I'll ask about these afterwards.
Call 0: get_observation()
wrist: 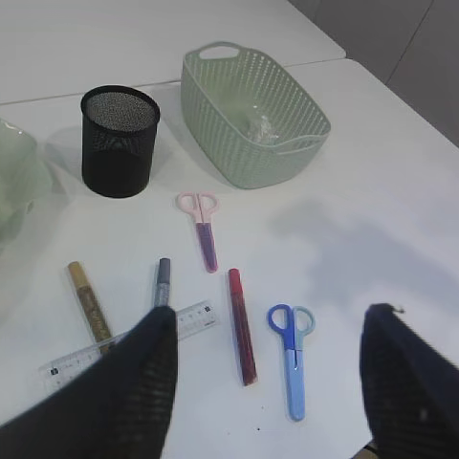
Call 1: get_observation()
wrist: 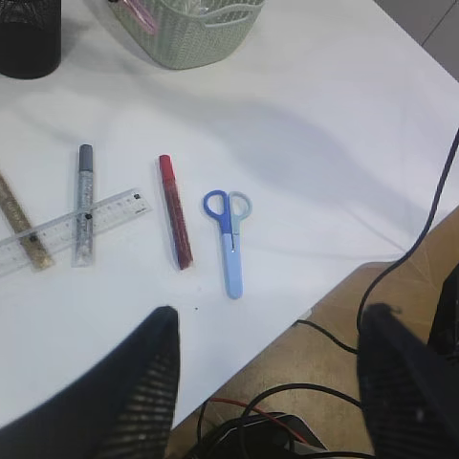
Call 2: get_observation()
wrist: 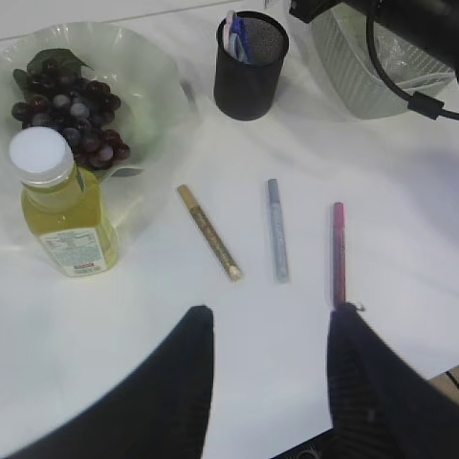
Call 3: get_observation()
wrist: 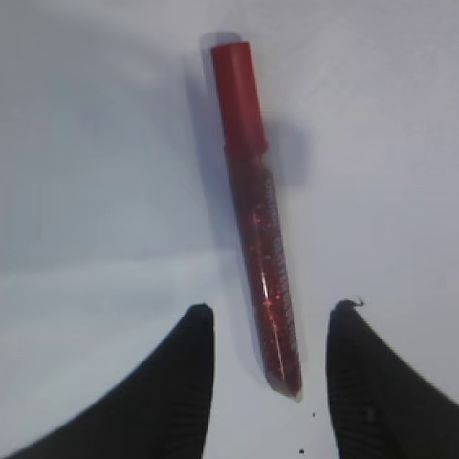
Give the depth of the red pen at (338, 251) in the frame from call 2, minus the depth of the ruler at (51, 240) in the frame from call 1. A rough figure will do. 13 centimeters.
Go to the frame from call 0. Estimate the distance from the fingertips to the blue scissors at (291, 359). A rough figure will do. 38 centimeters.
